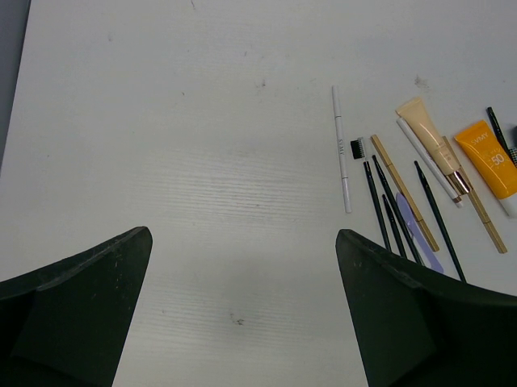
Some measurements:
Query: To move the small brush @ (x=358, y=147) to the centre of the picture, should it be slid right or left?
Result: Left
Query: If I rotate the picture 90 degrees clockwise, is the gripper above or below the white pencil @ (x=401, y=121)?
Result: Above
